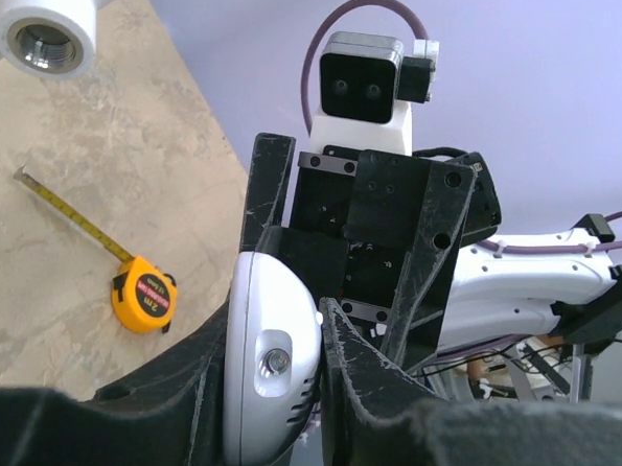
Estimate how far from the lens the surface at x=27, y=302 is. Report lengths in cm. 30.4 cm.
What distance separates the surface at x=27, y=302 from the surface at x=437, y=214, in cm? 27.5 cm.
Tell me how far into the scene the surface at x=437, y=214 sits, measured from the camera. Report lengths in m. 0.218 m.
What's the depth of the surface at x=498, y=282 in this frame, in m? 0.400 m.
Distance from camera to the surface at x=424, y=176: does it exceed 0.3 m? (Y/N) N.
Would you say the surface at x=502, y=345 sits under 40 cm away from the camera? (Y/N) N.
